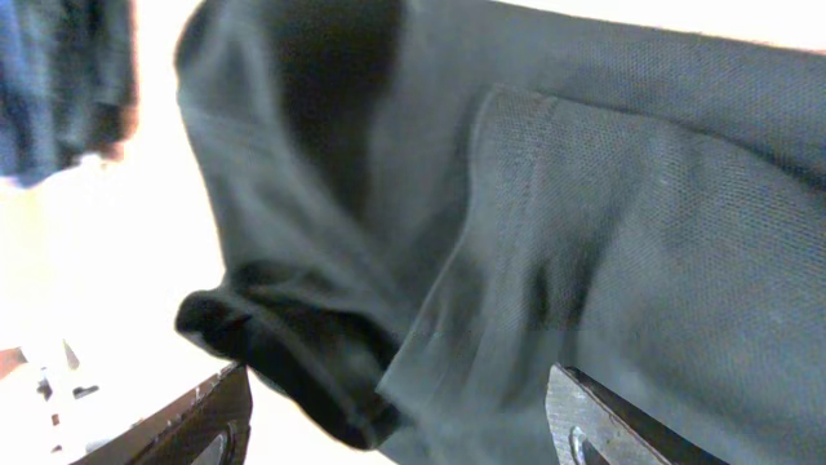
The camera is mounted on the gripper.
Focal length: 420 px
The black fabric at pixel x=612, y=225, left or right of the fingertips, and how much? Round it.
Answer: Right: 2 in.
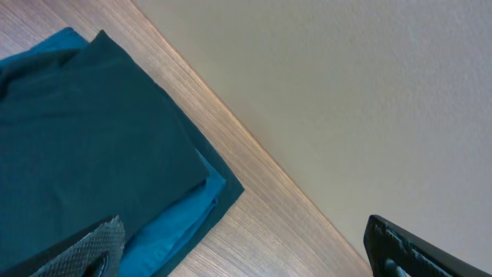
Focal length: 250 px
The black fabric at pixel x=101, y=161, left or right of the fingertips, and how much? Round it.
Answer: Left: 5 in.
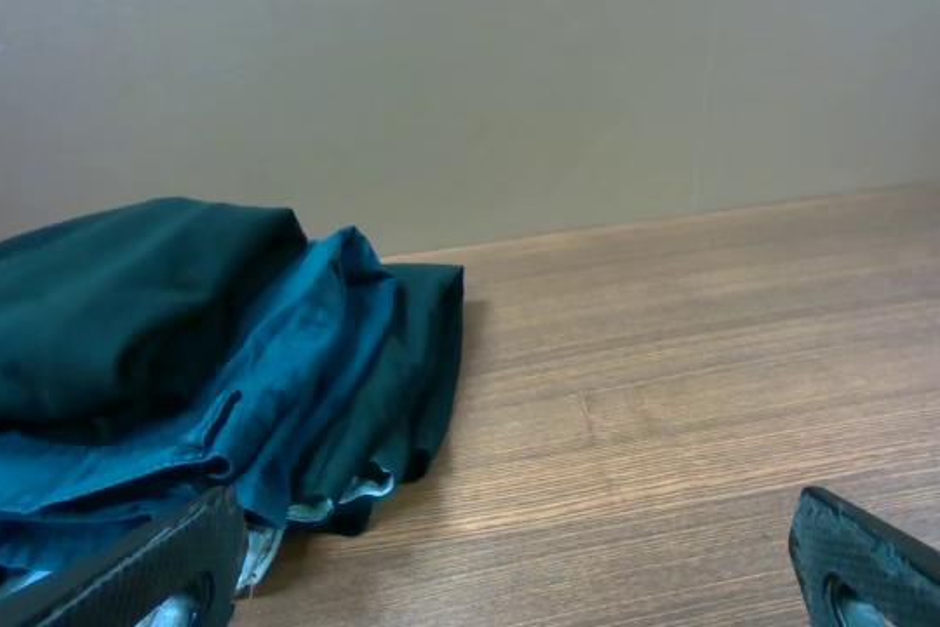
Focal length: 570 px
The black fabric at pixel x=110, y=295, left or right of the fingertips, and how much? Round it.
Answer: Left: 7 in.
